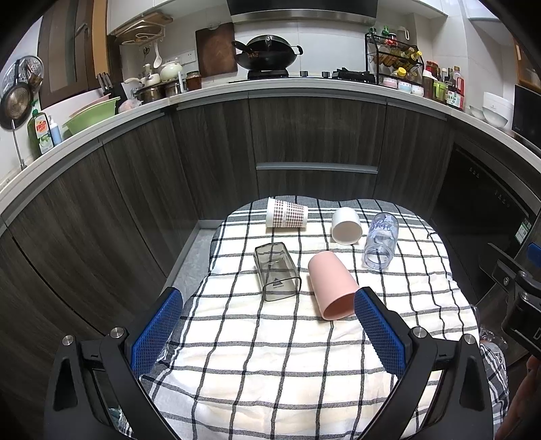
Query: how far away is the pink cup located at [331, 288] from the camera in this shot
Use centimetres. Format: JSON
Result: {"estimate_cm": 29.6}
Query: How far into the scene is the white cup located at [346, 226], counting from the camera, in centimetres? Format: JSON
Result: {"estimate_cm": 41.7}
Query: What depth would a depth sensor at the camera report for the patterned paper cup located at [286, 213], in centimetres? Format: JSON
Result: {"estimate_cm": 46.5}
Query: please estimate depth for the checked cloth located at [270, 355]
Use centimetres. Format: JSON
Result: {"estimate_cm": 27.6}
Query: checking depth order, the surface at [250, 152] or the surface at [190, 387] nearer the camera? Format: JSON
Result: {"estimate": "surface at [190, 387]"}
Query: What's the distance from my viewpoint to the smoky square cup located at [277, 272], in centimetres? Format: JSON
Result: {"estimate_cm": 33.6}
Query: At what distance from the camera does the surface at [223, 266] appear, in centimetres? Format: JSON
Result: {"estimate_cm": 42.1}
